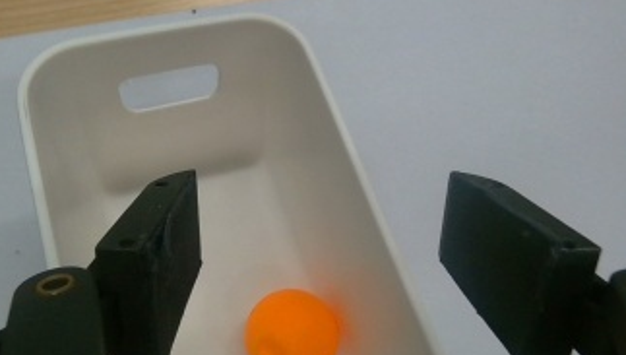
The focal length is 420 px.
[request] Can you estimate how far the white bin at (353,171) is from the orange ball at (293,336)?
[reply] about 9.4 centimetres
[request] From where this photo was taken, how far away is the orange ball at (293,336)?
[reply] about 19.1 centimetres
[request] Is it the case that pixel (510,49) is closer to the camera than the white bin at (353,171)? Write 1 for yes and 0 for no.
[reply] 0
